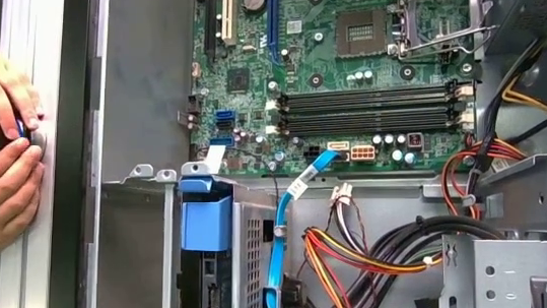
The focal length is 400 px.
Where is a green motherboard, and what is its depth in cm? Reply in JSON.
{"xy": [295, 74], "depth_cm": 35.5}
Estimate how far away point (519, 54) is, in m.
0.312
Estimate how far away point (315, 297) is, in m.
0.348
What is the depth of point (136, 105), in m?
0.308
